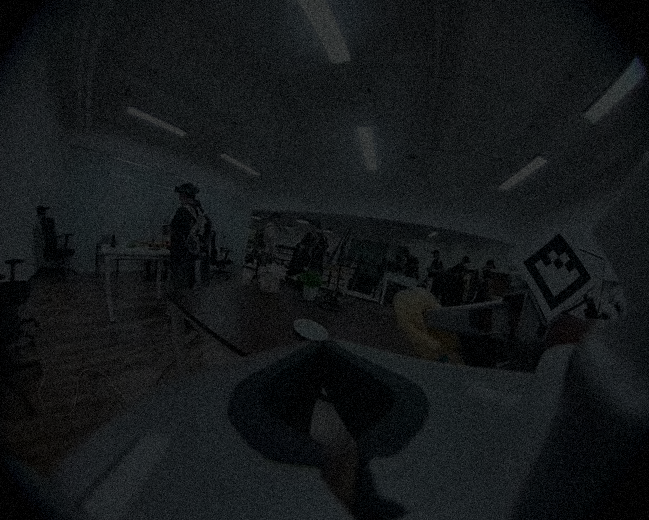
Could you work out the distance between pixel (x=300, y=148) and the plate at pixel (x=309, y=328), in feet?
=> ~14.3 feet
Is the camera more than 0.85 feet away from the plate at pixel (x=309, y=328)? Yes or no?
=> Yes
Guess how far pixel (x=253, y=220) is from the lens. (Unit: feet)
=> ~17.6 feet
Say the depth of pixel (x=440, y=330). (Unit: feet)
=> ~0.6 feet
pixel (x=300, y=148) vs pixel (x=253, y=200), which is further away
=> Pixel (x=253, y=200)
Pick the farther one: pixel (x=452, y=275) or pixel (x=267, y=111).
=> Pixel (x=452, y=275)
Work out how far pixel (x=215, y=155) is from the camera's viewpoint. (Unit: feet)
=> ~11.5 feet
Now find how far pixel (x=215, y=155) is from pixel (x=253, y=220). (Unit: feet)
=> ~7.8 feet
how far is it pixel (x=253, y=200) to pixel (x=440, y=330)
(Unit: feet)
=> ~19.6 feet
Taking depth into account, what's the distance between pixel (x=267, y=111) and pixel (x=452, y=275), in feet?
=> ~16.7 feet
